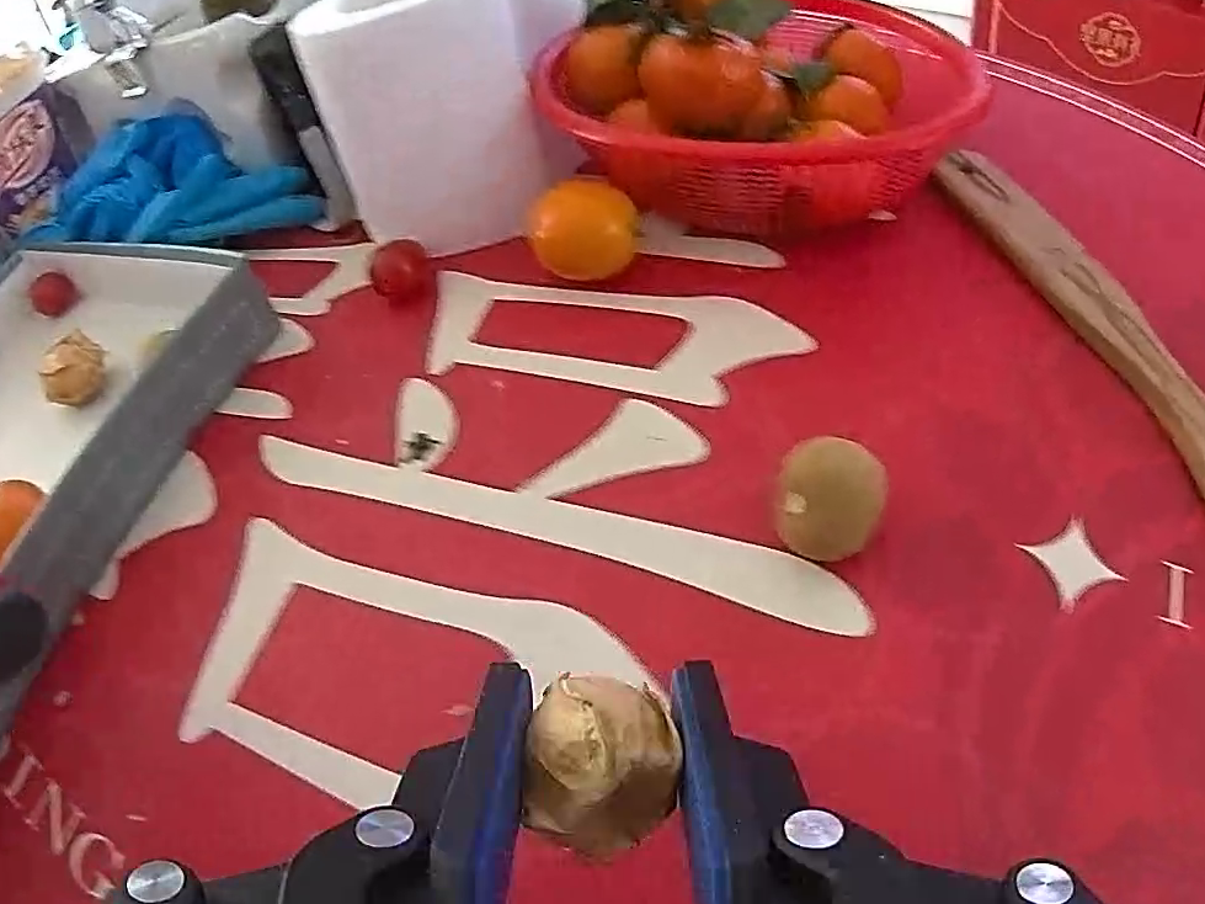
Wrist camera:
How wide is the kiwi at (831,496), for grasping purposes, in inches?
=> 1.0 inches
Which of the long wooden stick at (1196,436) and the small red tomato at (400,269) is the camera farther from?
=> The small red tomato
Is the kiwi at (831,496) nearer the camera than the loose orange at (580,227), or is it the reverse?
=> The kiwi
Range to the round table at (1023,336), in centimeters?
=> 21.0 centimeters
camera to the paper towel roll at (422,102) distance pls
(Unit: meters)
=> 0.226 meters
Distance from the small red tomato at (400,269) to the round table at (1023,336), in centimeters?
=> 20.9 centimeters
